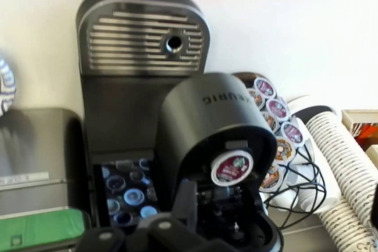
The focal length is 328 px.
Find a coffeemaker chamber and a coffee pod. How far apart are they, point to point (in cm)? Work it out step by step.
Coffeemaker chamber: pixel (261, 154), depth ≈ 39.1 cm
Coffee pod: pixel (232, 167), depth ≈ 36.4 cm
Gap across the image ≈ 3.9 cm
Depth gap = 39.1 − 36.4 = 2.7 cm
Total distance = √(gap across the image² + depth gap²) = √(3.9² + 2.7²) = 4.7 cm
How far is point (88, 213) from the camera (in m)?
0.482
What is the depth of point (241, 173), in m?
0.377
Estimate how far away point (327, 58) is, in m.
0.714
